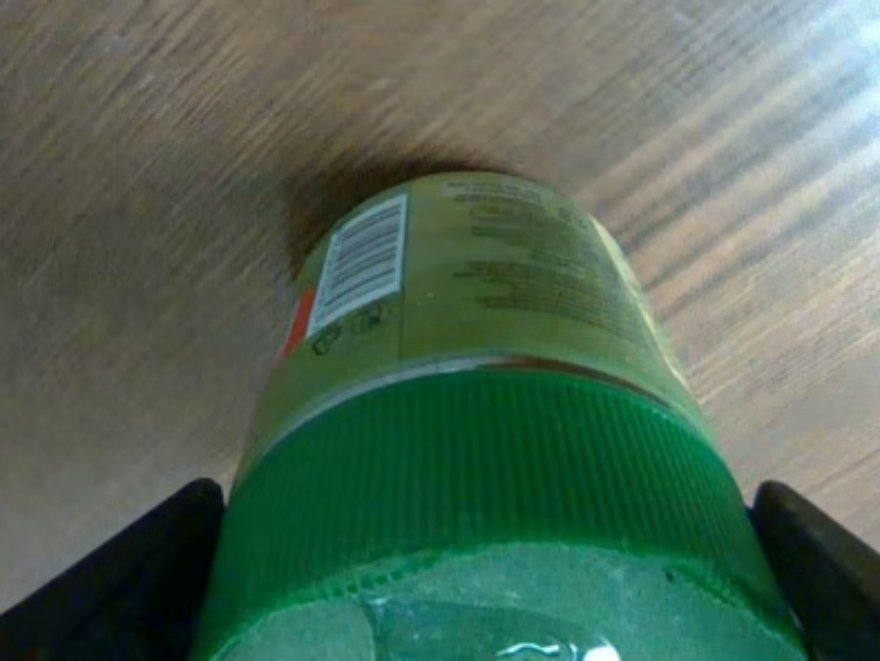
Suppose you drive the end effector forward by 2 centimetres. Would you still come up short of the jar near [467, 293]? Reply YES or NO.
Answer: NO
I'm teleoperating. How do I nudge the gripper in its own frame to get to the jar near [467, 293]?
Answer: 0.1 centimetres left, then 2.9 centimetres up, then 1.0 centimetres forward
